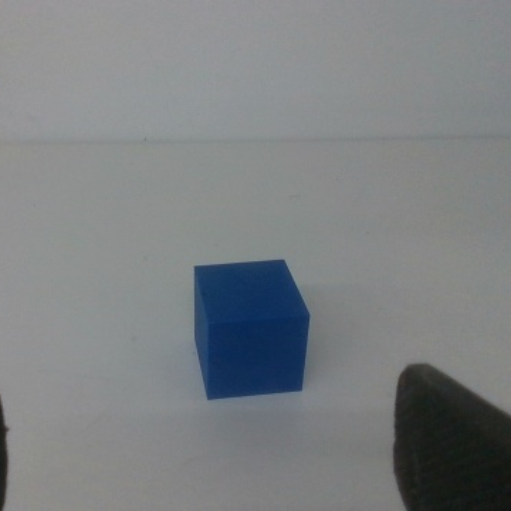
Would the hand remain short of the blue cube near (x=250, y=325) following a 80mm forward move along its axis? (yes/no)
yes
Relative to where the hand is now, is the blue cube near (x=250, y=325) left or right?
Hmm, right.
